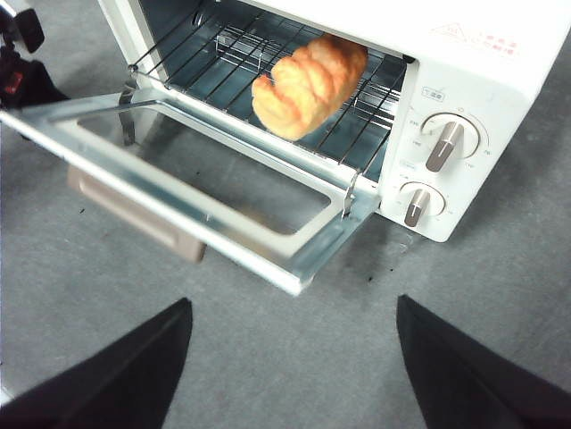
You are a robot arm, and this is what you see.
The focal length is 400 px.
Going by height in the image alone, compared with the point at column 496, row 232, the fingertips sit lower.
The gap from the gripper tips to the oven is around 37.9 centimetres.
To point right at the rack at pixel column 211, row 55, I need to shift 9.8 centimetres left and 7.3 centimetres up.
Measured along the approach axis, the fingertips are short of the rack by 41.8 centimetres.
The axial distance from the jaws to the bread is 23.1 centimetres.
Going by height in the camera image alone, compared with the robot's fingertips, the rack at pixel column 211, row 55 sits higher.
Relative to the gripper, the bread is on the right.
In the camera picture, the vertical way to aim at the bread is up.
